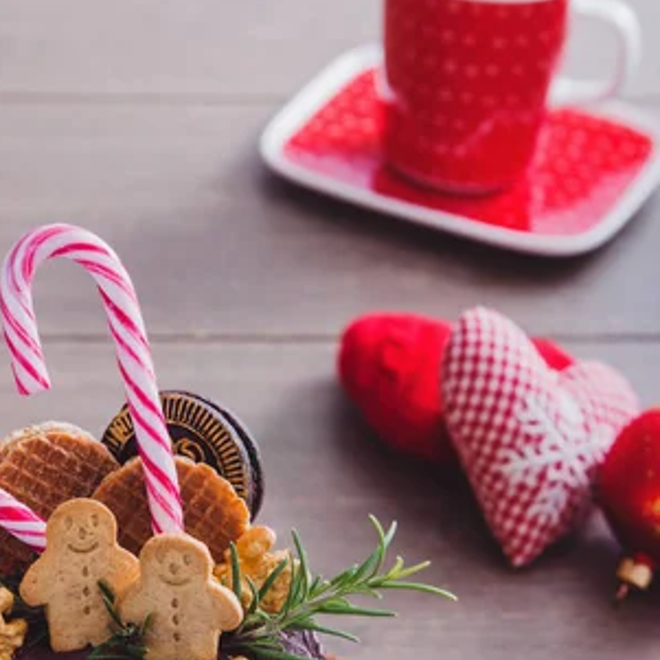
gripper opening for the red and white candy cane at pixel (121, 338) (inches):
1.6
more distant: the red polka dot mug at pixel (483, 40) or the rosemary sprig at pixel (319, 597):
red polka dot mug
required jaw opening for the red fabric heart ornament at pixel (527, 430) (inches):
3.3
